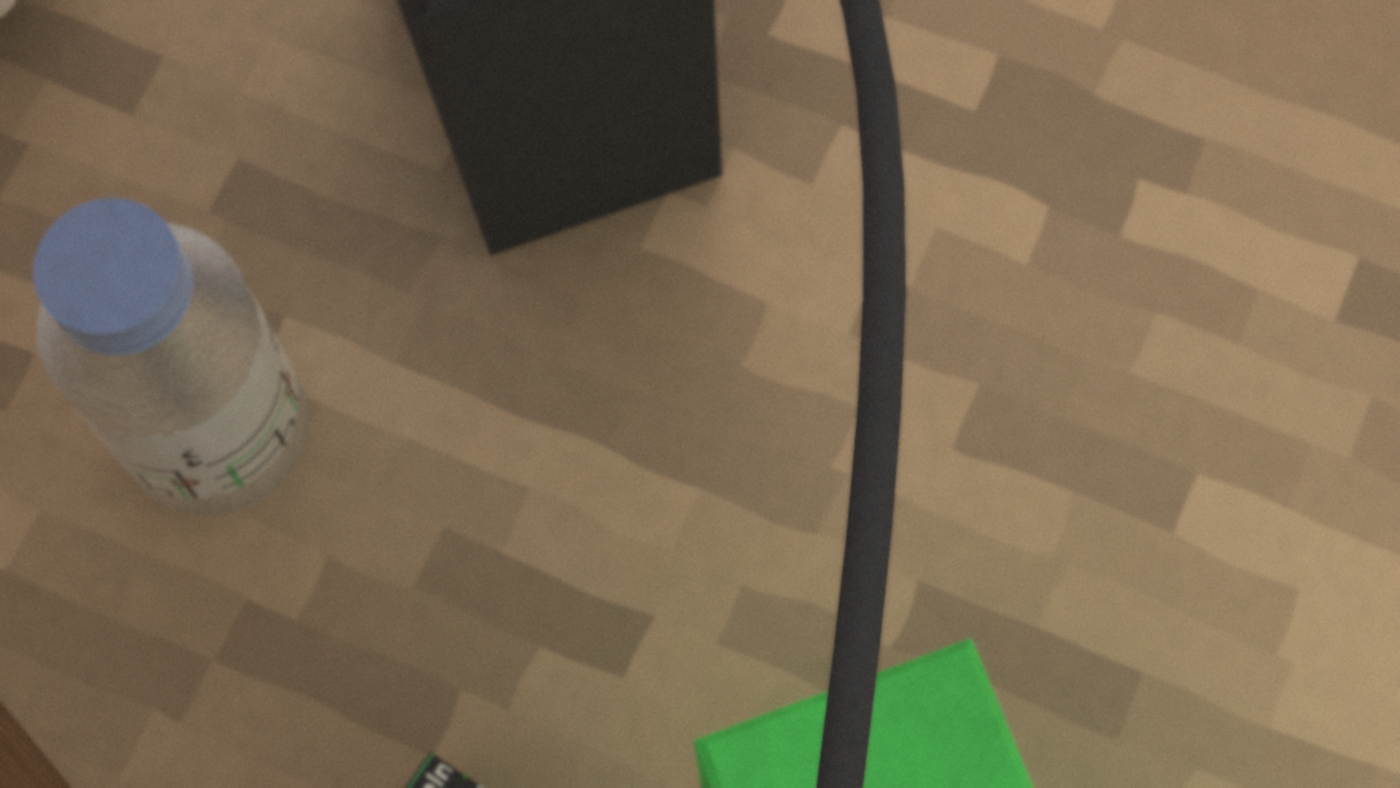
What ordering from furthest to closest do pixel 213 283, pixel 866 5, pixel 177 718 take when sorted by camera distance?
pixel 177 718
pixel 213 283
pixel 866 5

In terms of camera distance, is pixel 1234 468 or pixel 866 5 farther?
pixel 1234 468

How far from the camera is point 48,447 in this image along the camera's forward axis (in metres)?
0.597

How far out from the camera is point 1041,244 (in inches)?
23.90

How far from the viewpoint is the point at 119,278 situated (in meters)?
0.499

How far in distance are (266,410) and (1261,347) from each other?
24.0 centimetres

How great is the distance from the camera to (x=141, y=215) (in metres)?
0.504

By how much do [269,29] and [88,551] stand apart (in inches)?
5.68

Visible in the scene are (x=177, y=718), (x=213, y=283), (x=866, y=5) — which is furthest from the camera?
(x=177, y=718)

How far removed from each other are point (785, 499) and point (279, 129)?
16.2 centimetres

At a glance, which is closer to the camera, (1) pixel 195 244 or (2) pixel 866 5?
(2) pixel 866 5

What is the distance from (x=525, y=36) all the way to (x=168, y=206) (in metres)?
0.146

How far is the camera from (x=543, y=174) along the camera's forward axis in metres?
0.576

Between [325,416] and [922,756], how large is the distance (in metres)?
0.198

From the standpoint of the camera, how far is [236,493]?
57.9 cm

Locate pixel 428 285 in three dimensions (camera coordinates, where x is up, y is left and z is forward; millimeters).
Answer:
(27, 68, 608)

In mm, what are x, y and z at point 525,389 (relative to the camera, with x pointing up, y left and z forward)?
(1, 43, 598)

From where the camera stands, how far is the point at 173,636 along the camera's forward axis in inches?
22.84

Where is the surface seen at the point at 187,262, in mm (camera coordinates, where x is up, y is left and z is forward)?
(27, 107, 510)

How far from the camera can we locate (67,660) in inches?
22.80

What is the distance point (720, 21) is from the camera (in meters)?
0.630

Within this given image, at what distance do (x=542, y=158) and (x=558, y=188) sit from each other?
0.019m

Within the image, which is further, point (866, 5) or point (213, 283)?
point (213, 283)
